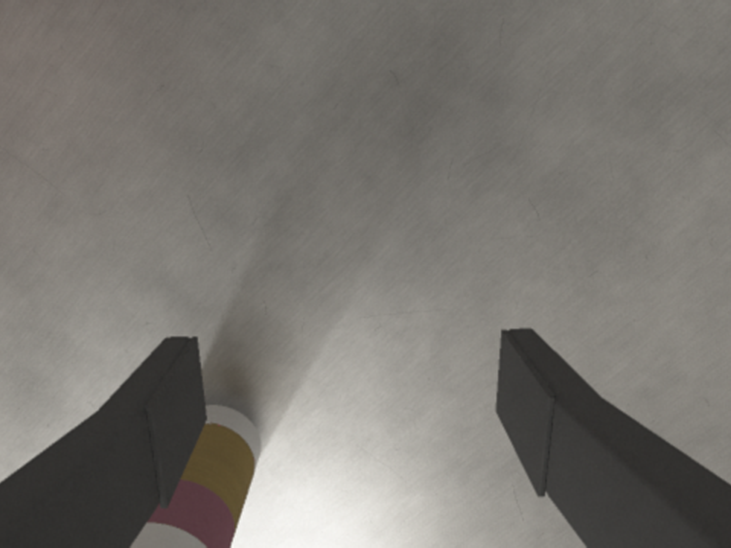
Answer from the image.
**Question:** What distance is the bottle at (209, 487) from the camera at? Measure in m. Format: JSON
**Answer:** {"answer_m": 0.211}

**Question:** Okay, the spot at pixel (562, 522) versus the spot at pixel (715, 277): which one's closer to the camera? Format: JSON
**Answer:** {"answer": "spot at pixel (715, 277)"}

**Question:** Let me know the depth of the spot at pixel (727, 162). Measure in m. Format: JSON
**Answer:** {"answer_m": 0.224}

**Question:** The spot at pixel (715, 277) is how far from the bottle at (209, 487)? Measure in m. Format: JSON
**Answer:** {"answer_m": 0.237}

